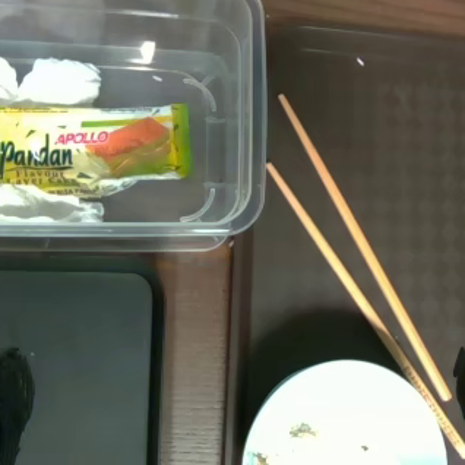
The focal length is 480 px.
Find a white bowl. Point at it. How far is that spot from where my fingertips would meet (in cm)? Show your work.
Where the fingertips would meet: at (235, 370), depth ≈ 9.5 cm
White bowl: at (345, 414), depth ≈ 30.3 cm
Forward = object depth - fingertip depth = 30.3 - 9.5 = 20.8 cm
Right of the fingertips ≈ 6.9 cm
Down from the fingertips ≈ 10.2 cm
Total distance = √(forward² + right² + down²) = √(20.8² + 6.9² + 10.2²) = 24.2 cm
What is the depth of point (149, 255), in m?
0.316
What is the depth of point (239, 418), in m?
0.305
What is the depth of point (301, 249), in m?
0.329
